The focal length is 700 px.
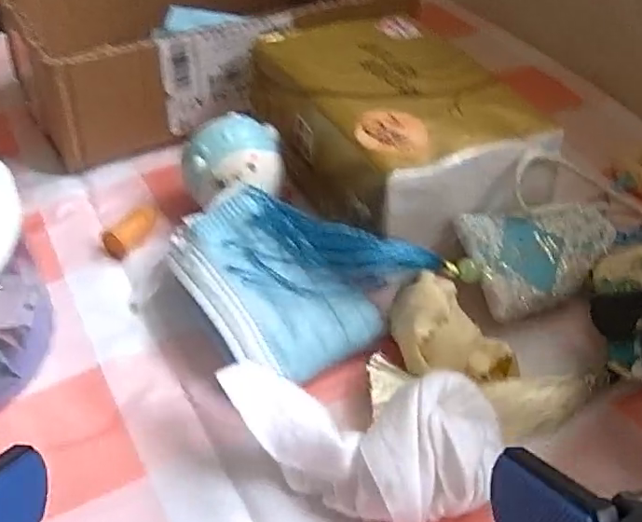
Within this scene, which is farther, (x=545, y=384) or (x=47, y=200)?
(x=47, y=200)

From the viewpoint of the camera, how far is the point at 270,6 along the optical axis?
488 mm

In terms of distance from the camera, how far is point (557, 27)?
0.464 metres

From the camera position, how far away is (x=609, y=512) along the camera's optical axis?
0.311 feet

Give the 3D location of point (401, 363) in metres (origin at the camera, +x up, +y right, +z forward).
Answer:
(-0.039, 0.031, 0.267)

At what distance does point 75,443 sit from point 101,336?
5.3 centimetres

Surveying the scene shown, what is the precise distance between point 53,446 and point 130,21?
0.313m

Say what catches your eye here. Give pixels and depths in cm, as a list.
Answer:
- blue face mask (278,288): 26.1 cm
- knotted cream cloth (445,325): 25.0 cm
- twisted white cloth (399,456): 20.2 cm
- cardboard box (91,83): 32.1 cm
- checked tablecloth (110,437): 23.9 cm

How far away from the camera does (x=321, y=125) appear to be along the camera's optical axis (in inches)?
11.71

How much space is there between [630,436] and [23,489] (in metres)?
0.215

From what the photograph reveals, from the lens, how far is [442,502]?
205 mm

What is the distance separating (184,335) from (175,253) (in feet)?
0.111

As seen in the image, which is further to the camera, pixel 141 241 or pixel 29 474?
pixel 141 241

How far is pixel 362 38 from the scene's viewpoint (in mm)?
341

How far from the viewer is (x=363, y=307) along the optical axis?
266 mm

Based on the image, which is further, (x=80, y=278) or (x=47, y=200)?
(x=47, y=200)

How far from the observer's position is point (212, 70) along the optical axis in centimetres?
35.5

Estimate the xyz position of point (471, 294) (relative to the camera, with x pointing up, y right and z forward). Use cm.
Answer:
(-1.4, 6.5, 29.5)
